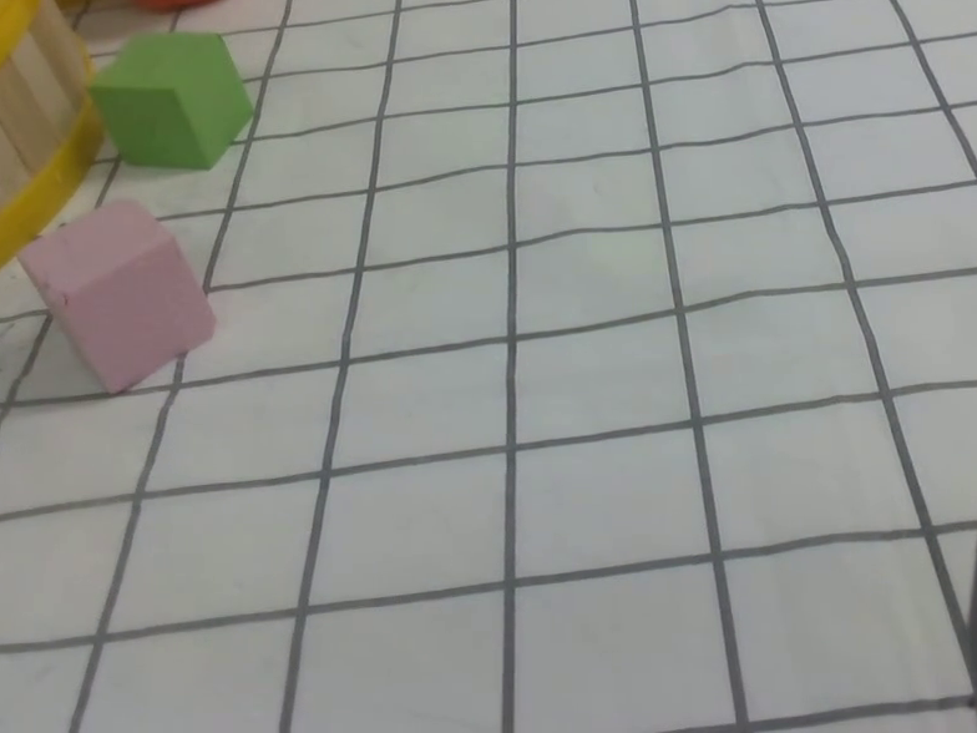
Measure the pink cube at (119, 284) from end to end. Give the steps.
True size ≈ 4.6 cm
Edge pixels: (78, 218), (167, 362)
Size in the image = √((167 - 78)² + (362 - 218)²) = 169 px
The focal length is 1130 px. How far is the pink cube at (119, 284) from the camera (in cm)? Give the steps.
Depth = focal length × true size / size in the image = 1130 × 4.6 / 169 = 30.8 cm
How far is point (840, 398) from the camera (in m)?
0.28
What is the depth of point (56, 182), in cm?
38.6
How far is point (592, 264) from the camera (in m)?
0.33
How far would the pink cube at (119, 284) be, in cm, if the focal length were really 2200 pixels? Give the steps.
Depth = focal length × true size / size in the image = 2200 × 4.6 / 169 = 59.9 cm
